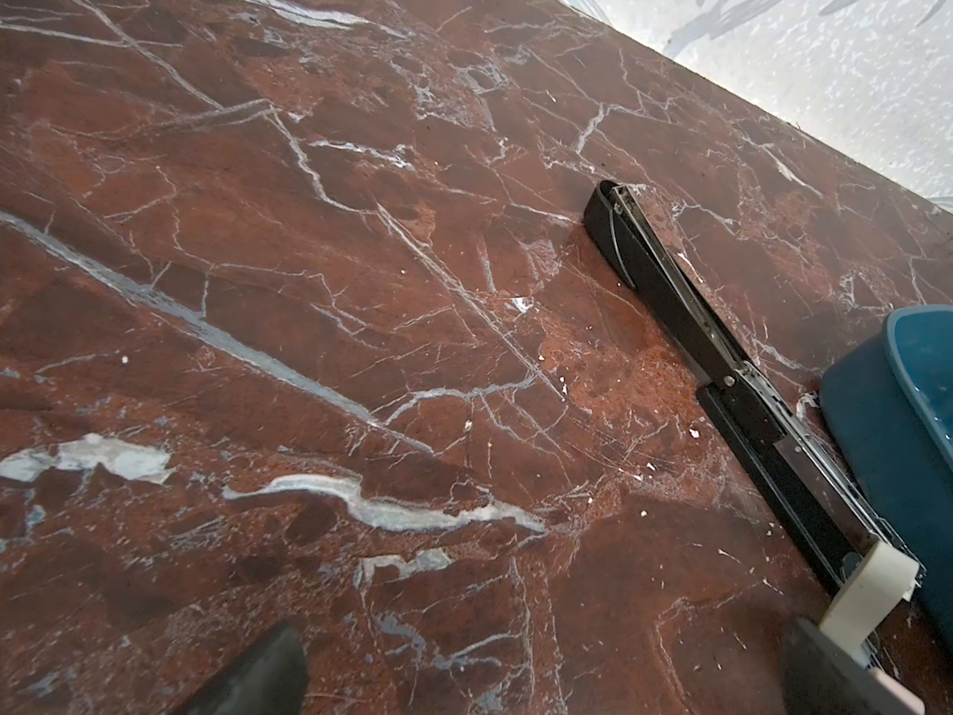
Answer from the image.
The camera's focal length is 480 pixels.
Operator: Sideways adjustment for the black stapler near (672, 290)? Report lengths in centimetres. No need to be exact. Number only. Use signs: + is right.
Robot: +8
